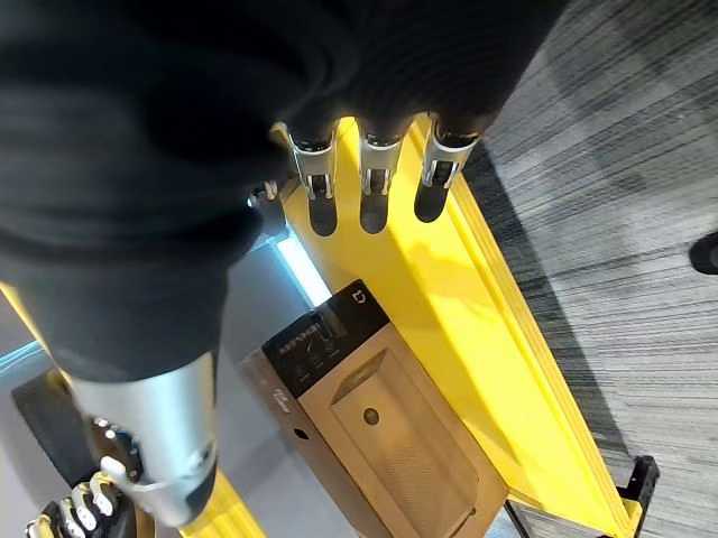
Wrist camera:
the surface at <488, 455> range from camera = 67.4 cm.
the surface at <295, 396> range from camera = 59.3 cm.
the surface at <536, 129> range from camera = 51.4 cm.
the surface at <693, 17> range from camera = 35.6 cm.
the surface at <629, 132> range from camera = 44.6 cm.
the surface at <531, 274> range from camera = 63.0 cm.
